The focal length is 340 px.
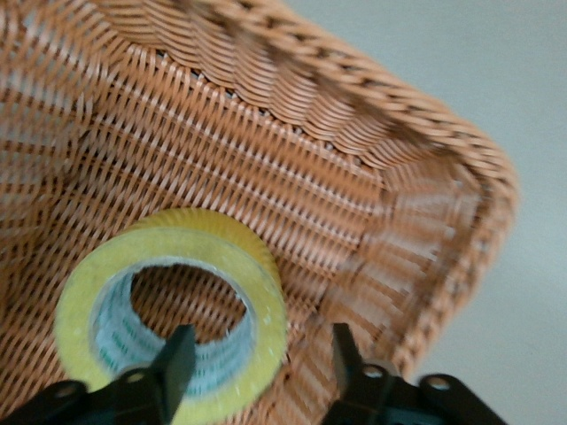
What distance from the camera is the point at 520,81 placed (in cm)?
20.0

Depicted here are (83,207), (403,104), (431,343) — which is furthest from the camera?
(83,207)

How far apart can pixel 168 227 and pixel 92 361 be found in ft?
0.265

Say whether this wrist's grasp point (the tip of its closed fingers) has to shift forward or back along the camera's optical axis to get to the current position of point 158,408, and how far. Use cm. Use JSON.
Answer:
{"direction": "back", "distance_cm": 7.5}

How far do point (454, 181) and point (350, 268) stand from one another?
0.258 ft

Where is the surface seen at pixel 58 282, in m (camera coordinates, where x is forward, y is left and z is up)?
(0.203, 0.135, -0.041)

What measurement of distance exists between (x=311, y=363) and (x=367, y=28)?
19.7 centimetres

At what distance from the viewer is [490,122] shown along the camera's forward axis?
205mm

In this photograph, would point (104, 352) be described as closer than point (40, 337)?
Yes

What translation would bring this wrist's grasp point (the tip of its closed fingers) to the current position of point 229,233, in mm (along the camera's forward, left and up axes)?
(8, 17, 50)

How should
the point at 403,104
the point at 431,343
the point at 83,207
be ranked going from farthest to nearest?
the point at 83,207 → the point at 431,343 → the point at 403,104

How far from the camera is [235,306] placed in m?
0.215

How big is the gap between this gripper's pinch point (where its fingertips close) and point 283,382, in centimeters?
7.9

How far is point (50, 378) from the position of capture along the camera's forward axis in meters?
0.216

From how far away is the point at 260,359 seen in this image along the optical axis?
0.560 ft

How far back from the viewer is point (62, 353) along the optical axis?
0.543 ft

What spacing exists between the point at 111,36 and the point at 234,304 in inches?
6.34

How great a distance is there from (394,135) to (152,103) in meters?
0.128

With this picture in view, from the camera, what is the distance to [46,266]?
0.200 meters

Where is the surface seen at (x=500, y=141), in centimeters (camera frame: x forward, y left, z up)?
(20.8, -13.1, 4.5)

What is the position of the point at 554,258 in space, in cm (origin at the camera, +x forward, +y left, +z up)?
(22.9, -18.1, -3.0)

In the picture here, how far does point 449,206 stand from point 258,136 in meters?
0.107

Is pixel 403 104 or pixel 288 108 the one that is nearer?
pixel 403 104

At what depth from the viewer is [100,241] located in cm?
19.9

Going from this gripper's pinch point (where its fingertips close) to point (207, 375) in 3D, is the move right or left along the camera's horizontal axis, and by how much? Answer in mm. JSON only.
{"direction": "left", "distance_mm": 31}

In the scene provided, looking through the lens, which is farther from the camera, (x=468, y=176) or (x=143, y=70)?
(x=143, y=70)

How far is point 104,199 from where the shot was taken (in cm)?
19.5
